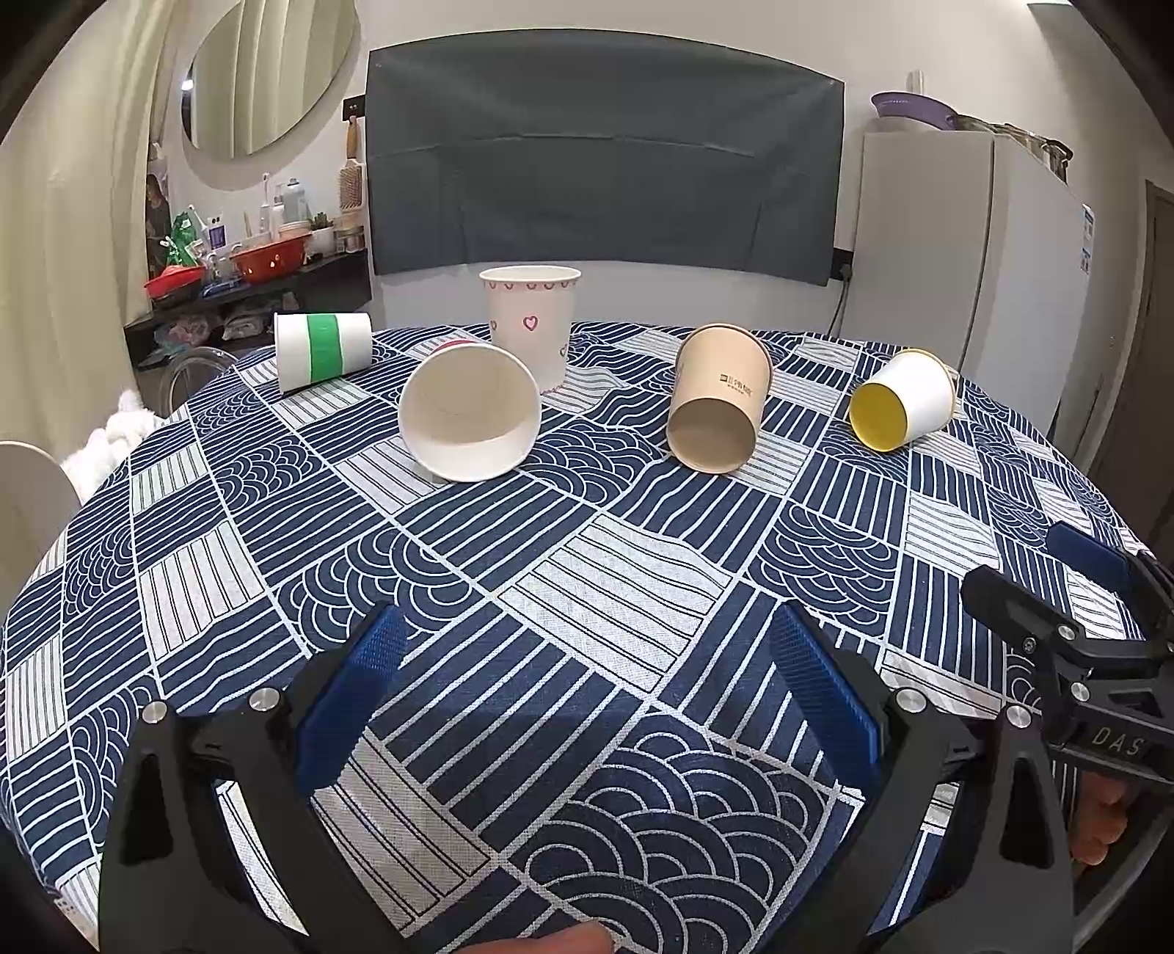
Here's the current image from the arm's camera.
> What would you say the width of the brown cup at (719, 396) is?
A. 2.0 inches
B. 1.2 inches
A. 2.0 inches
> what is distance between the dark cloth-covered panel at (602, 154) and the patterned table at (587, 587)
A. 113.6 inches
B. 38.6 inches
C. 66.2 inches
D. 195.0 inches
B. 38.6 inches
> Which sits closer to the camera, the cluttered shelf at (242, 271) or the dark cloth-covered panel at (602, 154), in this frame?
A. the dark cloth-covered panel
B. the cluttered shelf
B. the cluttered shelf
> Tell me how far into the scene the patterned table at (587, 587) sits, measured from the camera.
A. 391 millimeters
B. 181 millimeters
B. 181 millimeters
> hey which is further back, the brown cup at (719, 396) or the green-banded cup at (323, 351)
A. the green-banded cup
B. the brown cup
A. the green-banded cup
